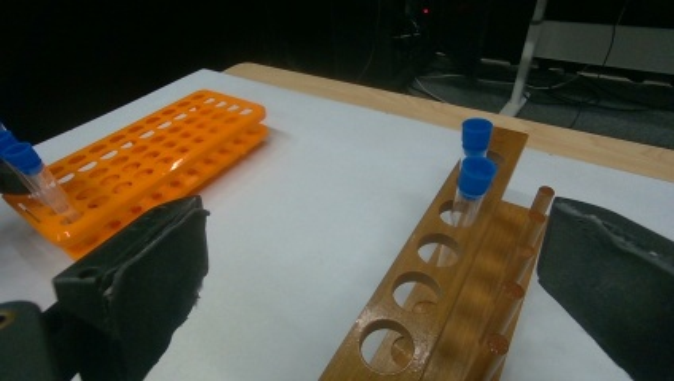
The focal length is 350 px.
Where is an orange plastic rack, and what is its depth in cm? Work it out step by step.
Location: (153, 162)
Edges: (36, 228), (250, 103)
Size in pixels = sqrt((250 - 36)^2 + (228 - 103)^2) = 248 px
Physical size ≈ 23.9 cm
Depth = focal length * physical size / size in pixels = 350 * 23.9 / 248 = 33.7 cm
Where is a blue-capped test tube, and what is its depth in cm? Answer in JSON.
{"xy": [479, 167], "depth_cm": 16.8}
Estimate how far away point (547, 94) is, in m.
1.686
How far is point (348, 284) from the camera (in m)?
0.267
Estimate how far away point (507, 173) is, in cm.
22.2
